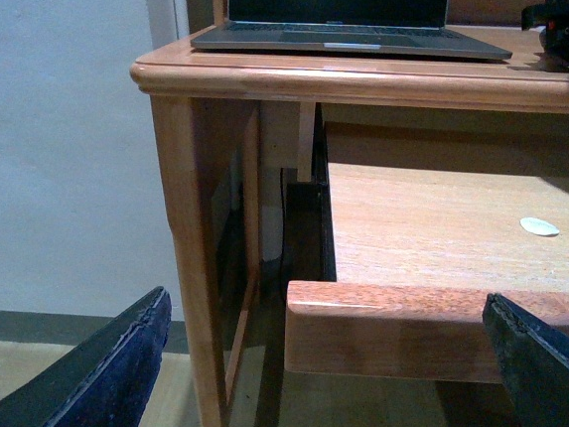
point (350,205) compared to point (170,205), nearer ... Point (350,205)
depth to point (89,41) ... 0.589 meters
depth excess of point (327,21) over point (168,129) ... 0.190 meters
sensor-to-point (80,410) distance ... 0.065 meters
